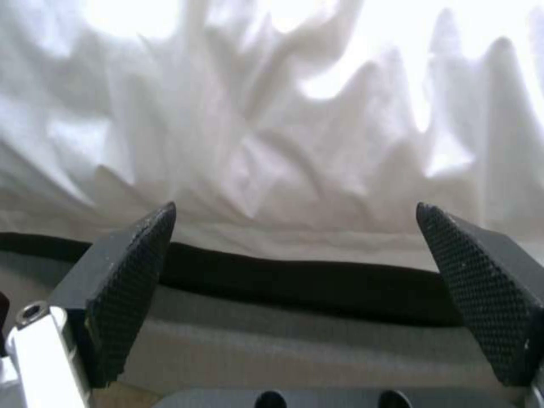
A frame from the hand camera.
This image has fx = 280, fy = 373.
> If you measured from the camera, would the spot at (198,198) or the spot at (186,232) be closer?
spot at (198,198)
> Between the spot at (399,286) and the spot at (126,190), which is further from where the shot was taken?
spot at (399,286)
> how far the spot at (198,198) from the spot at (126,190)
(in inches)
2.3
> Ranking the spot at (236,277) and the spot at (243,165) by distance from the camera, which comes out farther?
spot at (236,277)
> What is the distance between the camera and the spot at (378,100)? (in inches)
7.4
